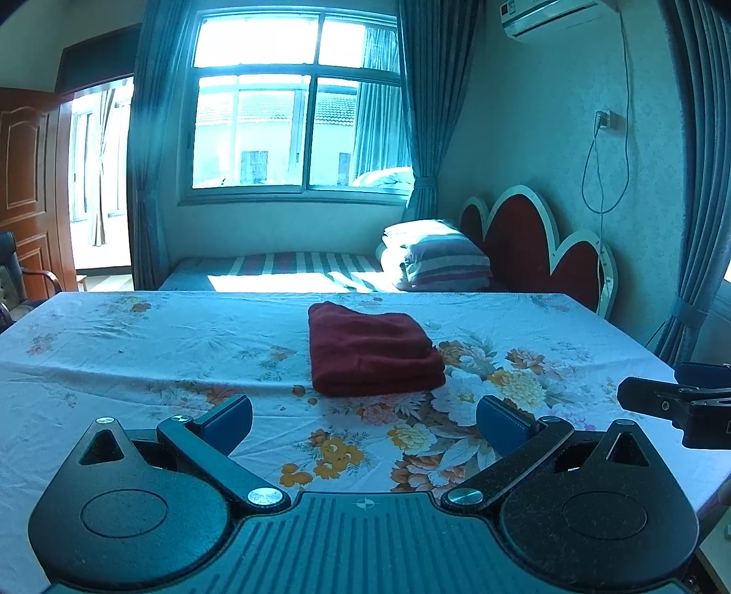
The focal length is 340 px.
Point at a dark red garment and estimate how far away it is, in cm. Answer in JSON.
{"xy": [373, 350], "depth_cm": 58.9}
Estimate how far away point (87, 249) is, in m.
2.833
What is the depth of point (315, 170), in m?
2.207
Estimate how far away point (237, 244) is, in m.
2.148
